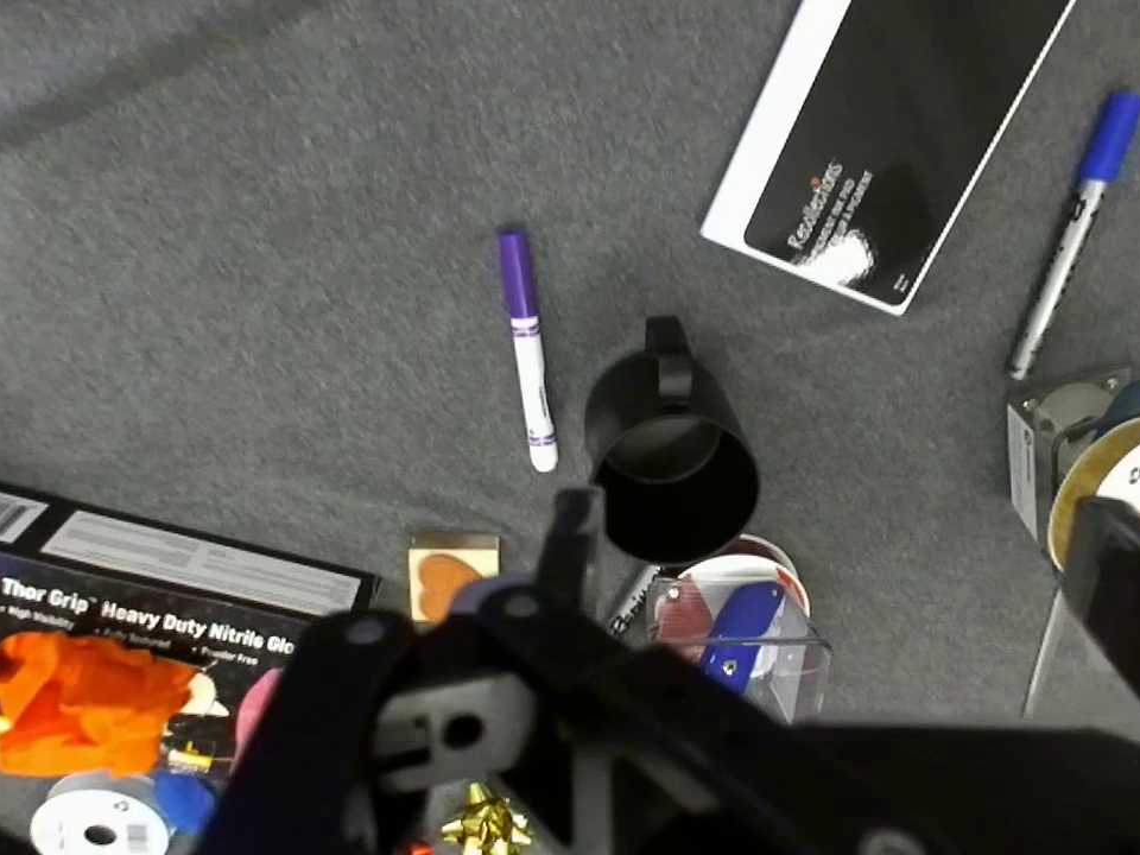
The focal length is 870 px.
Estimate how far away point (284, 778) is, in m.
0.084
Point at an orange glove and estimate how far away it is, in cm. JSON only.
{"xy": [88, 692], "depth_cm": 43.0}
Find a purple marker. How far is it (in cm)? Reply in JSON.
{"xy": [510, 239], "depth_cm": 45.0}
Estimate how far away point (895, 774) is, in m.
0.087
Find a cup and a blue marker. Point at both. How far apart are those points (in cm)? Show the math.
Cup: at (673, 464), depth ≈ 49.2 cm
Blue marker: at (1127, 102), depth ≈ 45.3 cm
Offset across the image ≈ 30.3 cm
Depth offset = 49.2 - 45.3 = 3.9 cm
Straight-line distance = √(offset across the image² + depth offset²) = √(30.3² + 3.9²) = 30.5 cm
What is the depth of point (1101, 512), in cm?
15.2
